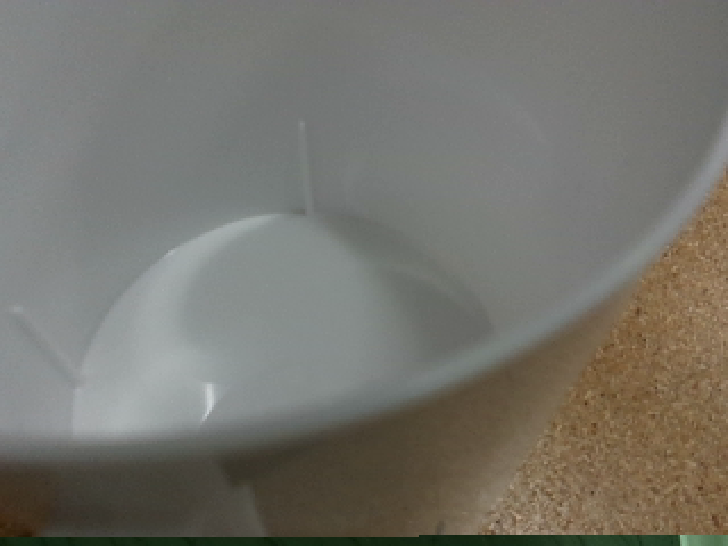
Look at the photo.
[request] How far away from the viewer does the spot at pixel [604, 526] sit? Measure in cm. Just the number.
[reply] 16.4
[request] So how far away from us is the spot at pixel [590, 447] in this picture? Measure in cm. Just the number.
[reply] 17.2
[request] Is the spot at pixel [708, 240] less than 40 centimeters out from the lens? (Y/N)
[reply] Y
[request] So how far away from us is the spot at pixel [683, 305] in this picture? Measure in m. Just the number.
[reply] 0.191
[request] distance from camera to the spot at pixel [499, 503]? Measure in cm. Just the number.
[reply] 16.5
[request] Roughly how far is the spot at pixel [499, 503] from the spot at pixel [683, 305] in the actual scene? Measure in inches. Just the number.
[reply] 3.0
